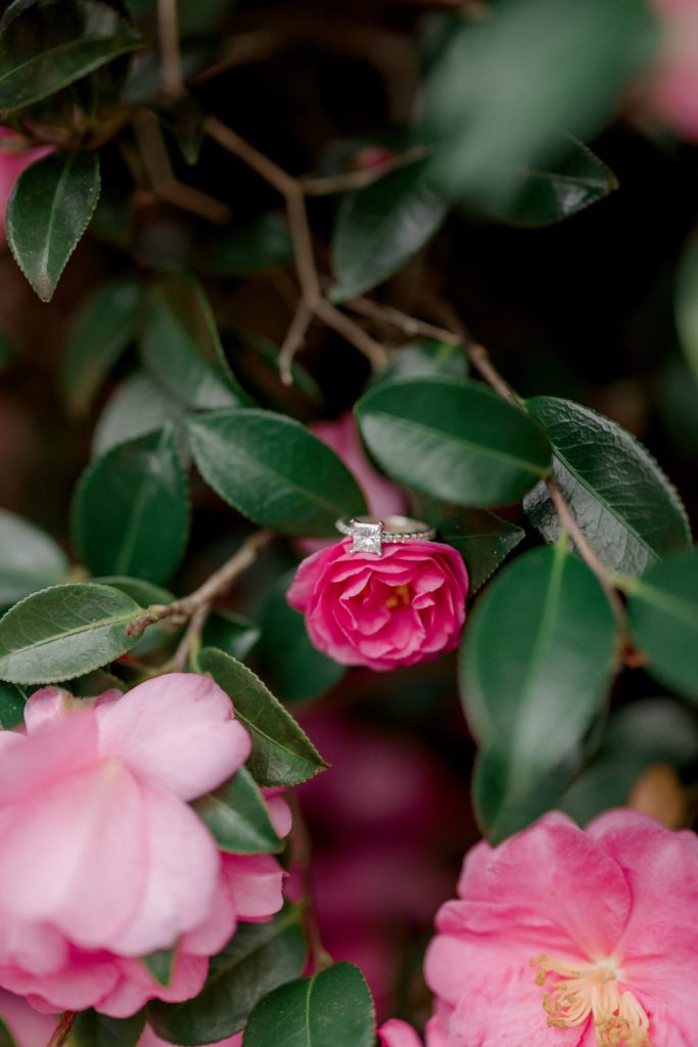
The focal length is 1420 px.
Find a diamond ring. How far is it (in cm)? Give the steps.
Position in the image: (383, 532)
Edge pixels: (340, 533), (434, 530)
Size in the image = √((434 - 340)² + (533 - 530)²) = 94 px
Physical size ≈ 1.9 cm
Distance = focal length × physical size / size in the image = 1420 × 1.9 / 94 = 28.7 cm
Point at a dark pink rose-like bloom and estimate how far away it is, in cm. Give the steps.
Position in the image: (382, 602)
Edge pixels: (292, 604), (464, 600)
Size in the image = √((464 - 292)² + (604 - 600)²) = 172 px
Physical size ≈ 3.5 cm
Distance = focal length × physical size / size in the image = 1420 × 3.5 / 172 = 28.9 cm
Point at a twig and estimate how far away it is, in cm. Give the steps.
Position in the image: (298, 244)
Edge pixels: (215, 117), (376, 369)
Size in the image = √((376 - 215)² + (369 - 117)²) = 299 px
Physical size ≈ 7.8 cm
Distance = focal length × physical size / size in the image = 1420 × 7.8 / 299 = 37.0 cm
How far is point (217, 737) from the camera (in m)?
0.27
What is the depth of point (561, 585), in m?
0.25
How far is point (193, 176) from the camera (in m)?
0.38
